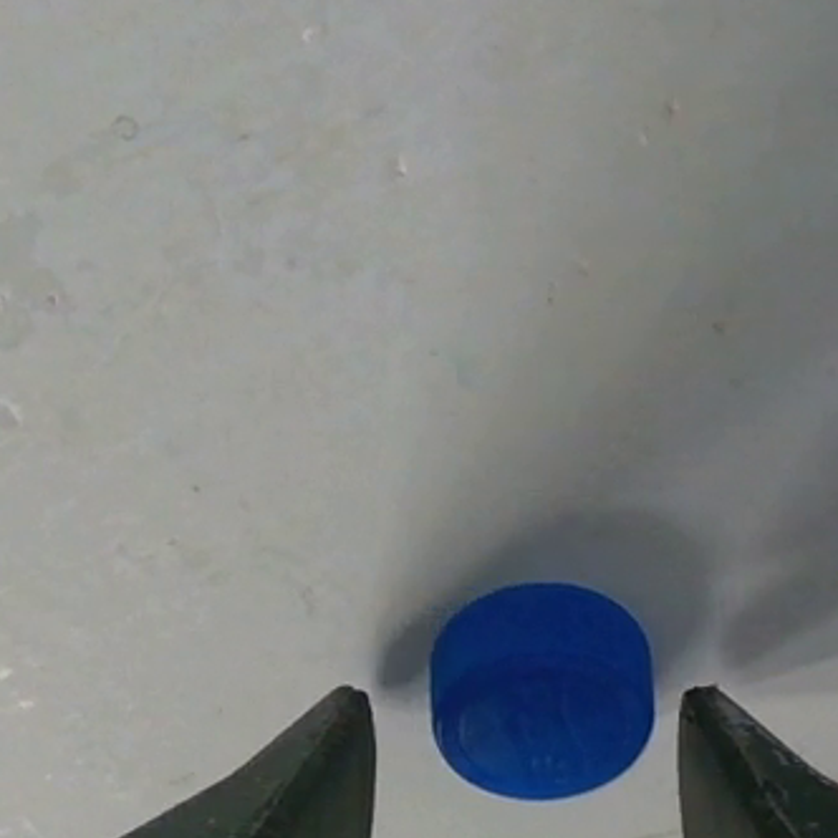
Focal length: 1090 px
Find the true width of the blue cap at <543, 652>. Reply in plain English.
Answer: A gripper closing on the blue cap at <543, 652> needs an opening of about 2.9 cm.
